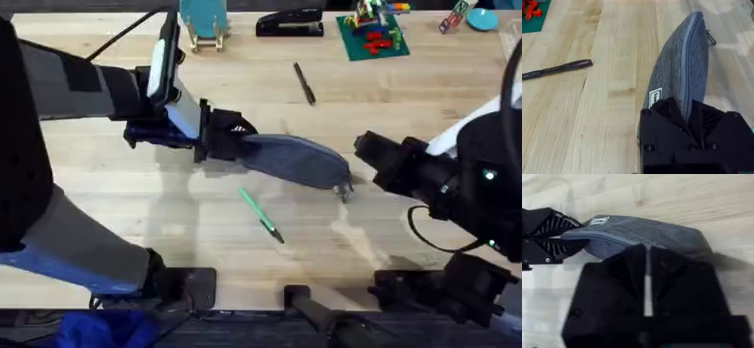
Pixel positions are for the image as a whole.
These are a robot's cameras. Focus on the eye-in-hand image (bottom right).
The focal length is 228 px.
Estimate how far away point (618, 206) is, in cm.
42.4
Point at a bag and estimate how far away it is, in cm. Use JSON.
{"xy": [643, 234], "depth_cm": 29.1}
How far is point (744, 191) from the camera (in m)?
0.318
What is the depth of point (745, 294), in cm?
29.6
